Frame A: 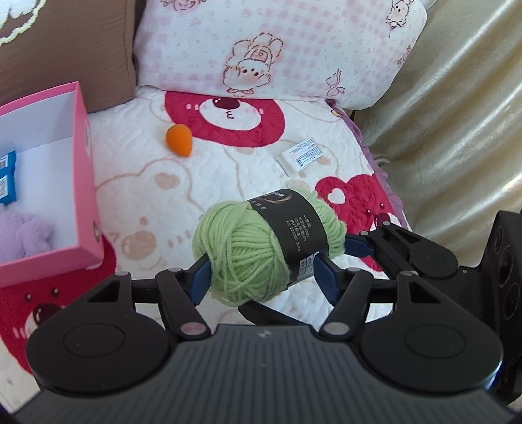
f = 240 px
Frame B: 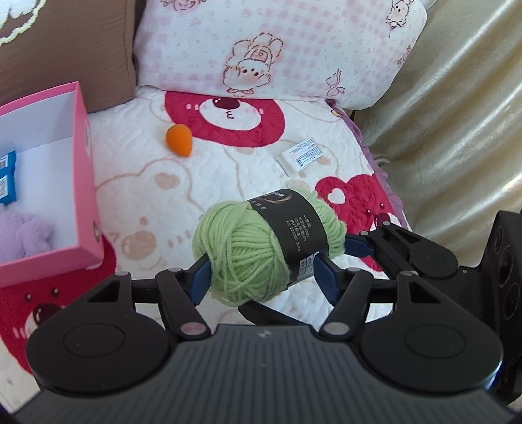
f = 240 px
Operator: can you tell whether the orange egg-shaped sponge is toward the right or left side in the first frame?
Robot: left
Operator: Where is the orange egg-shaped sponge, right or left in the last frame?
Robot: left
